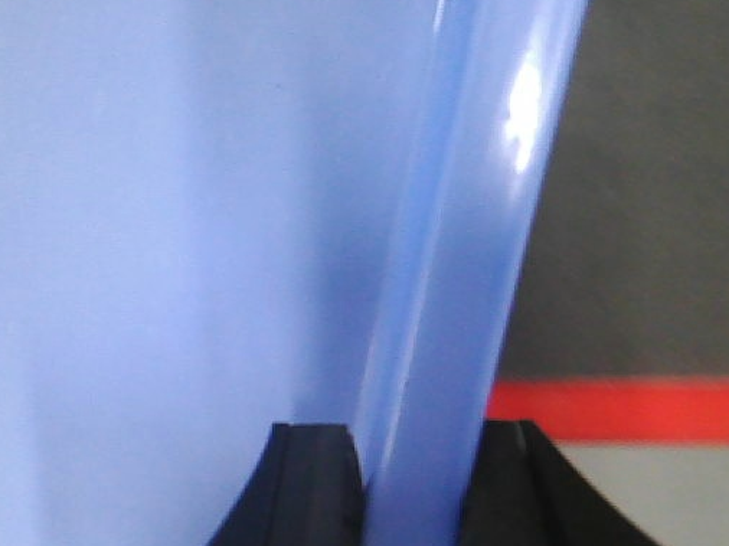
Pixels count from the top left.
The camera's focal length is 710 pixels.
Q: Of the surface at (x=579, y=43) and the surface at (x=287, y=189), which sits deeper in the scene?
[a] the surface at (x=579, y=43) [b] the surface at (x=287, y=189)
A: [a]
